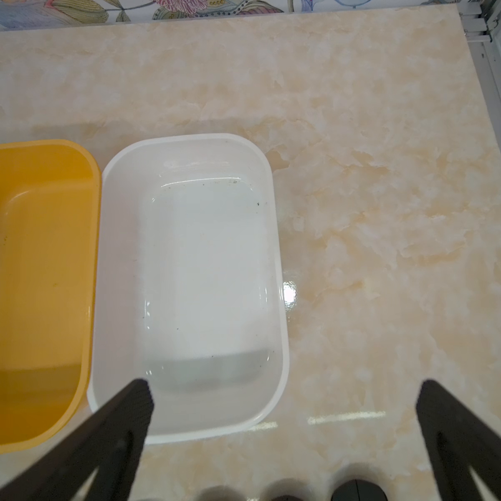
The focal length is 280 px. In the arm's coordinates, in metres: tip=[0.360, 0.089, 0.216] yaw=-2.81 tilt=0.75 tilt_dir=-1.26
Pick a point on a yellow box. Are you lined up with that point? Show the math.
Yellow box: at (1, 282)
Spot straight below the gripper: (282, 358)
Gap right in the image ≈ -0.300 m
Gap up in the image ≈ 0.063 m
Image right, in the arm's axes = (cos(yaw), sin(yaw)) = (cos(-2.81), sin(-2.81)) = (-0.946, -0.326)
Image up, in the arm's axes = (-sin(yaw), cos(yaw)) = (0.326, -0.946)
Move = gap right × image right + gap up × image up = -0.300 × (-0.946, -0.326) + 0.063 × (0.326, -0.946) = (0.304, 0.038) m
Target = tip + move = (0.360, 0.089) + (0.304, 0.038) = (0.664, 0.127) m
Length of the move = √(0.304² + 0.038²) = 0.306 m
Lined up (within 0.02 m)? 0.306 ≥ 0.02, so no
